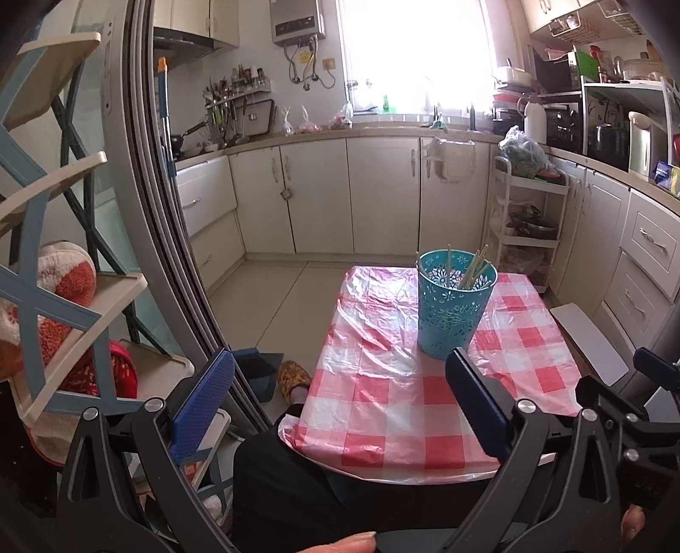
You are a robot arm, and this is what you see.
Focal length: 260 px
Is the separation between the teal perforated holder at column 454, row 304 and the camera under 500 mm? Write 1 for yes and 0 for no.
Answer:
1
How far away does point column 463, row 118 sit from the point where this was shot?
Answer:
1412 mm
Camera-wise, the red-and-white checked tablecloth at column 395, row 395 or point column 373, row 195, which is closer?
Answer:
the red-and-white checked tablecloth at column 395, row 395
What distance separates point column 180, row 157 from the camera?
Answer:
1224 mm
